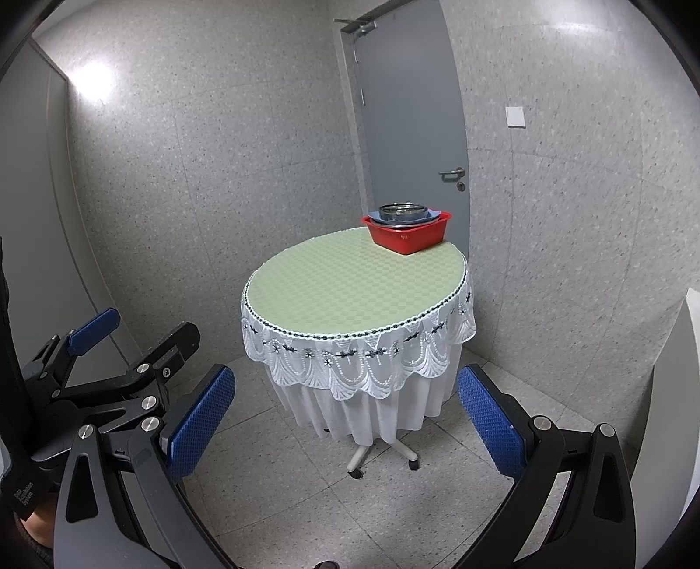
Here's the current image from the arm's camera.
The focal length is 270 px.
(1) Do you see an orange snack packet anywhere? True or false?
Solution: False.
(2) Locate a basin with one point. If something is missing from the image, reply 'can't see it'.
Solution: (408, 232)
